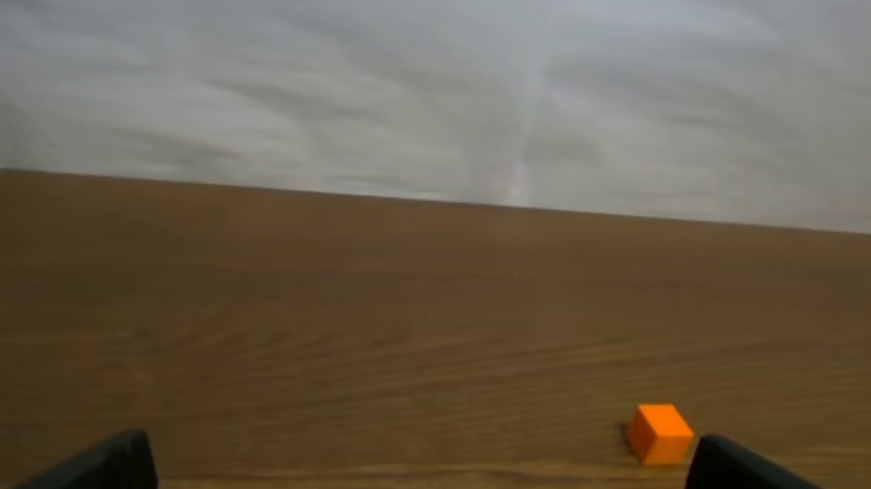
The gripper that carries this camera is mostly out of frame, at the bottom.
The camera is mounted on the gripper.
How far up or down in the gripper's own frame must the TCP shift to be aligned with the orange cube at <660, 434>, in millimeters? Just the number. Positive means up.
-168
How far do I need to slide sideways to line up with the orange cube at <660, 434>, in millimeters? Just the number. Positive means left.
-137
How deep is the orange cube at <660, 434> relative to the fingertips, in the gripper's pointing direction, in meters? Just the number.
0.192
